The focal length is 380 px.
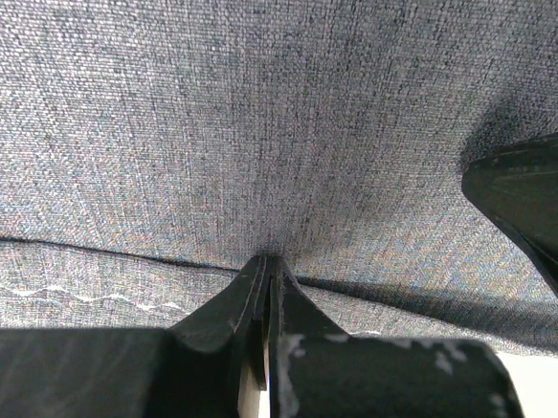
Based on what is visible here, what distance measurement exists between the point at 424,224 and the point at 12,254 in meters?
0.15

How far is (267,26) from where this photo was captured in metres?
0.09

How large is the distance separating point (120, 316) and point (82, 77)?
102 mm

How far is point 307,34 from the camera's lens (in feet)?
0.29

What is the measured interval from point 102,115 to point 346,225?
84mm

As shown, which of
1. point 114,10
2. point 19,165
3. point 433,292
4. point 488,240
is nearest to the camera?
point 114,10

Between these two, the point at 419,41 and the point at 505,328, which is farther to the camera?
the point at 505,328

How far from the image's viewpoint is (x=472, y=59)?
3.66 inches

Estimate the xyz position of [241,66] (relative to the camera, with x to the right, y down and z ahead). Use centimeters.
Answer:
(-0.9, -3.5, 9.4)

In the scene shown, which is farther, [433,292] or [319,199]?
[433,292]

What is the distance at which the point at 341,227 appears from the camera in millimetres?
131

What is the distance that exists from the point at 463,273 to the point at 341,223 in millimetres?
61

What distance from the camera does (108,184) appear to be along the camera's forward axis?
11.9cm

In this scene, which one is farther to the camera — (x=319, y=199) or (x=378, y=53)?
(x=319, y=199)

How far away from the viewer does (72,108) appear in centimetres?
10.1

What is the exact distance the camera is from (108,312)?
6.12 inches

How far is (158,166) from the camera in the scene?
11.4 centimetres

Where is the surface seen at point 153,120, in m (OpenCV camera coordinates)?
(-0.034, -0.024, 0.103)

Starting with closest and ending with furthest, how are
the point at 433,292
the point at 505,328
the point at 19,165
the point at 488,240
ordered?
the point at 19,165 → the point at 488,240 → the point at 433,292 → the point at 505,328

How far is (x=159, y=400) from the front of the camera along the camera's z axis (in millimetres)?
32

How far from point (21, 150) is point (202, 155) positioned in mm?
54

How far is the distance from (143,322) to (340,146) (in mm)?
114

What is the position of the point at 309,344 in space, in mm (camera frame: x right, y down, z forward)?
(3, 12, 32)
